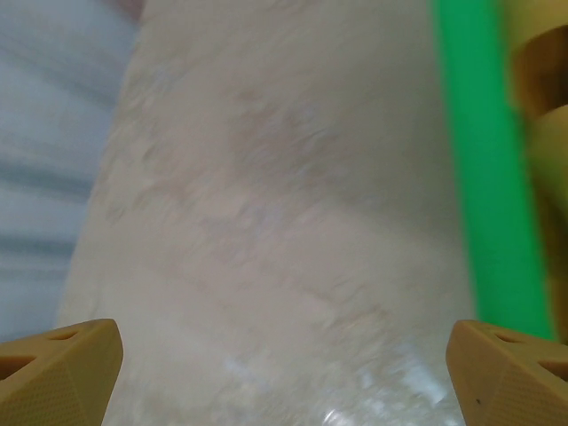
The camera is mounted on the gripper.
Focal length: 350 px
In terms of distance from the camera, does the point at 336,148 exceed the point at 101,389? Format: JSON
Answer:
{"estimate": true}
In terms of distance from the camera, does the point at 561,279 exceed the point at 325,211? Format: JSON
Answer:
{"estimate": false}
In terms of distance from the camera, does the point at 150,104 exceed the point at 403,153? Format: JSON
Answer:
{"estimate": true}
Quick one: depth of the point at 306,219, in cm? Format: JSON
Answer:
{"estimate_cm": 23.2}
Compute the norm of the vector from the point at 403,153 to the point at 325,211. I need it in cm. Format: JSON
Answer:
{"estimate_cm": 6.0}
Could you work out the distance between the point at 150,104 and the point at 101,389, in cm? Format: JSON
Answer:
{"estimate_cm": 29.2}
